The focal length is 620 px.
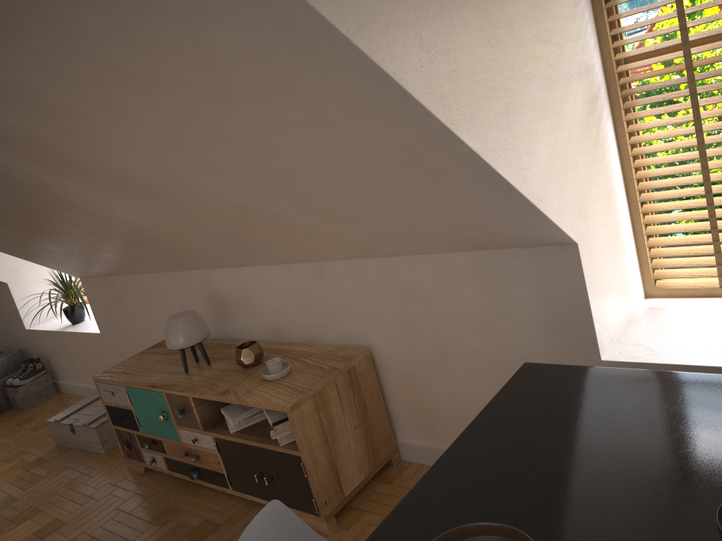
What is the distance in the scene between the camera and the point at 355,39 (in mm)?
1379

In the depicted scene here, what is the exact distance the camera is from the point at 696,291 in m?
2.63

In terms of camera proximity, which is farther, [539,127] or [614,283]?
[614,283]

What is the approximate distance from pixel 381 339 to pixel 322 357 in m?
0.31

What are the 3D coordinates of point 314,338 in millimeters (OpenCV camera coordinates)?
(-249, 501, 3312)

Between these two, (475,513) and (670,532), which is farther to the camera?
(475,513)

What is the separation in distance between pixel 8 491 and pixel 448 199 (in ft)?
12.1

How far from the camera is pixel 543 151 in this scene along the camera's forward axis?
207 centimetres

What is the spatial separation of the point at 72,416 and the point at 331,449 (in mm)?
2574

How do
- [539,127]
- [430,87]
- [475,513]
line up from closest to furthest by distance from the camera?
[475,513], [430,87], [539,127]

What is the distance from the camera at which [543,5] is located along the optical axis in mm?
2153

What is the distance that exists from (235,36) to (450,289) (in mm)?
1546

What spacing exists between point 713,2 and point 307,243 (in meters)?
1.84

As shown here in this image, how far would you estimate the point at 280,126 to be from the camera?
5.93 ft

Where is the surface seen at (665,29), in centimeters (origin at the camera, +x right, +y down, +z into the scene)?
(115, -81, 236)

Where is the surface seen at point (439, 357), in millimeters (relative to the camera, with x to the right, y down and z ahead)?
(354, 512, 2817)

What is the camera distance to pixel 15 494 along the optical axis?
3.97m

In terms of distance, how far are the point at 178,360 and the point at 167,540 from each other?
0.98 metres

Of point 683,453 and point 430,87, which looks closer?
point 683,453

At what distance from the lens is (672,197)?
2.51 m

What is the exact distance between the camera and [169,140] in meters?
2.05

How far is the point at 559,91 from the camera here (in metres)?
2.21

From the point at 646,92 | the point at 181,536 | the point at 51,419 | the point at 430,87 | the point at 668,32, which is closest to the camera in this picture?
the point at 430,87
